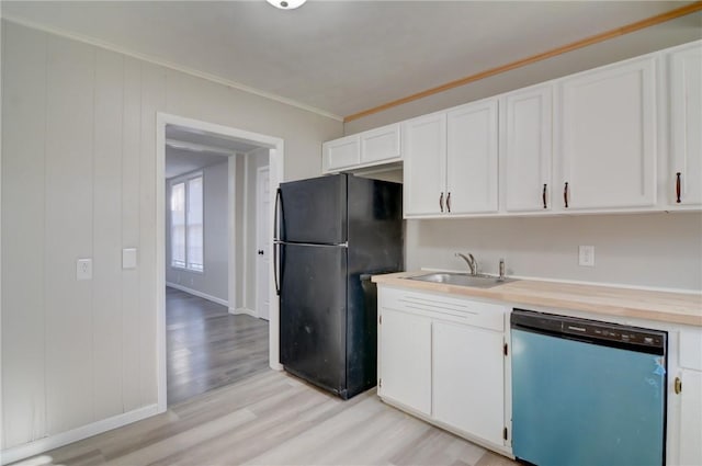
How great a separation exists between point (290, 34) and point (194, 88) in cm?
98

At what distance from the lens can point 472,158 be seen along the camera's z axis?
236cm

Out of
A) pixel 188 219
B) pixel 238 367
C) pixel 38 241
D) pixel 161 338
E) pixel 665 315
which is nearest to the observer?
pixel 665 315

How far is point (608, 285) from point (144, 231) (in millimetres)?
3104

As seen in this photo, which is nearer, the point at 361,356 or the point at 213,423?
the point at 213,423

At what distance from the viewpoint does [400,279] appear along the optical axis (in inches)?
96.5

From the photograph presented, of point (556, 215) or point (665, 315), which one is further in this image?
point (556, 215)

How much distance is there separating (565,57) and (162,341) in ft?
11.4

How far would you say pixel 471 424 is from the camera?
2045mm

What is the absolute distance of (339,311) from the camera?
2.60m

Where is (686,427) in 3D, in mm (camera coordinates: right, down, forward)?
(1413, 819, 1408)

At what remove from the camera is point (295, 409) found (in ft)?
8.18

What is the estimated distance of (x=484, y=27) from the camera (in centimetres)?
205

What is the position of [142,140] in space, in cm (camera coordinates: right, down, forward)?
(-148, -65, 237)

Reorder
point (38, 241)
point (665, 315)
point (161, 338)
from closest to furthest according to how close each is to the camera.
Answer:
1. point (665, 315)
2. point (38, 241)
3. point (161, 338)

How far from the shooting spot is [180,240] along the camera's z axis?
24.5 ft

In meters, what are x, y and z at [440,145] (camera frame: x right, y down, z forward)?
(0.67, -0.66, 2.52)

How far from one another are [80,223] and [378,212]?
2.09m

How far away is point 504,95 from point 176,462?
3001 millimetres

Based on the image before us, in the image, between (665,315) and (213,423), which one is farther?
(213,423)

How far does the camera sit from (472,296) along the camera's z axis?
2.03 meters

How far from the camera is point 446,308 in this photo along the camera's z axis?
2.16 m

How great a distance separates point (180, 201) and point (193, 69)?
5531 mm
